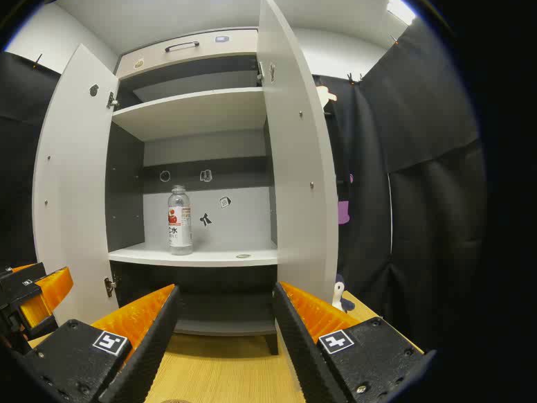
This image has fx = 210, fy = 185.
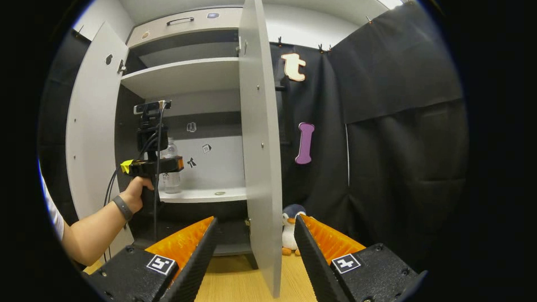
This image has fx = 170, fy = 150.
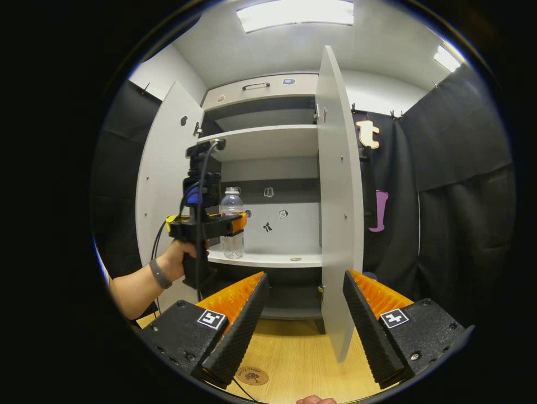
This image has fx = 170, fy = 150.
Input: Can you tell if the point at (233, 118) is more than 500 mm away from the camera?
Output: yep
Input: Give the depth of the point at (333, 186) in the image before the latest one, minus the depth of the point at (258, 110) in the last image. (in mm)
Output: 479
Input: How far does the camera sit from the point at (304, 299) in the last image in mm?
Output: 525
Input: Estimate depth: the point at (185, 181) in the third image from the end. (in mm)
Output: 695
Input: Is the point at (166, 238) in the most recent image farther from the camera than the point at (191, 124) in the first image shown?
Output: nope
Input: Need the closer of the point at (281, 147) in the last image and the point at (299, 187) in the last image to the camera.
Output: point at (281, 147) in the last image
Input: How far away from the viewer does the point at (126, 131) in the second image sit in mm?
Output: 475
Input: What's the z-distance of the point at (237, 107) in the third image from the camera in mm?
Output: 538
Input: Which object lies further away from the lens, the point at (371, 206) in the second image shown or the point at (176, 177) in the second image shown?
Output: point at (371, 206) in the second image shown
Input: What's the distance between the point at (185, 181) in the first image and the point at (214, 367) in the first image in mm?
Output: 679
